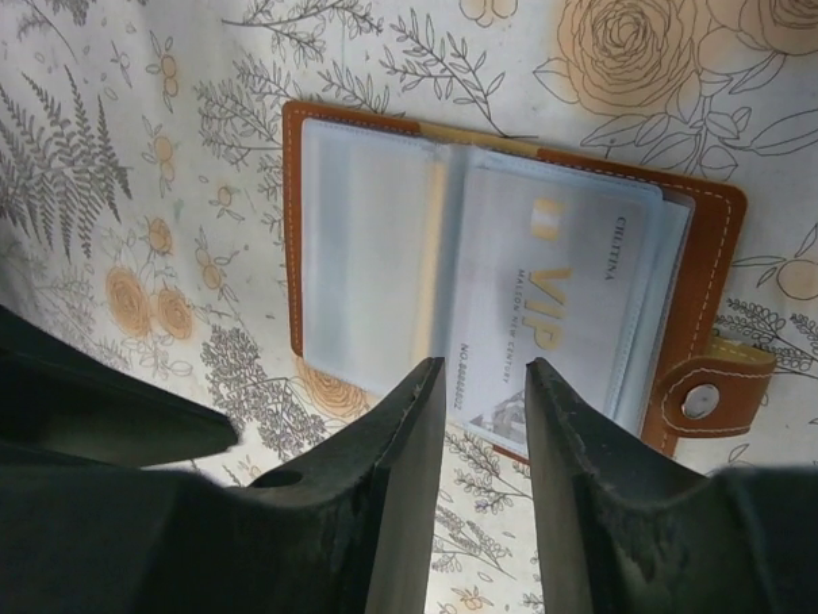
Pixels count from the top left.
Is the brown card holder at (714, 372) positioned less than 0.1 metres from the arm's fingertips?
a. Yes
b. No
a. Yes
